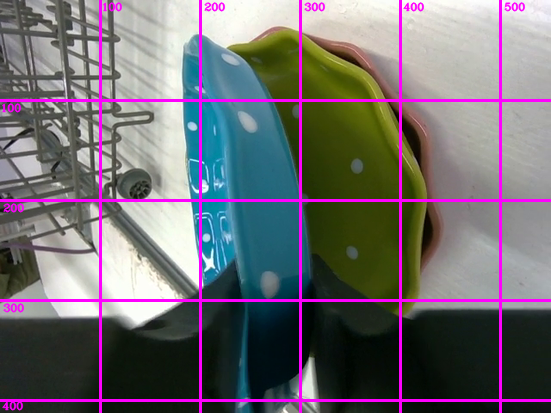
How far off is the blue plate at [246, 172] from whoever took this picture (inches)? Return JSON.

{"estimate_in": 4.3}

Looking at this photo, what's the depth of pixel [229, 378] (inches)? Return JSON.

{"estimate_in": 3.3}

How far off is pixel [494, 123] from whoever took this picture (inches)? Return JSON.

{"estimate_in": 5.9}

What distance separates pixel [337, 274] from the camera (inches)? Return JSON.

{"estimate_in": 7.6}

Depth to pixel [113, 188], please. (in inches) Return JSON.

{"estimate_in": 13.5}

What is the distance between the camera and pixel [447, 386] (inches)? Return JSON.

{"estimate_in": 1.2}

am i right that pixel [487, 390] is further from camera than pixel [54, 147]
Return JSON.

{"estimate": false}

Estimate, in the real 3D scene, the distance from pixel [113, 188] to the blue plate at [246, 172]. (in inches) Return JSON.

{"estimate_in": 11.2}

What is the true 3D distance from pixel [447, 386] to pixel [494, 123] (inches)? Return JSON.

{"estimate_in": 6.1}

